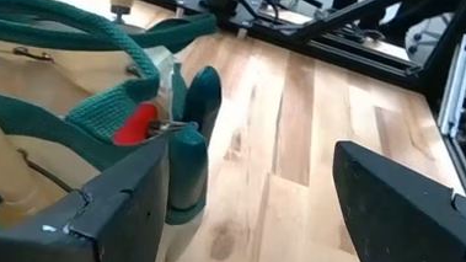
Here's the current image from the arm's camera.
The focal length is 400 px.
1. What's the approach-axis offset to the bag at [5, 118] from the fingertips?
Approx. 4.7 cm.
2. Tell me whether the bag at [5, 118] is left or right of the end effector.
Left, that's it.
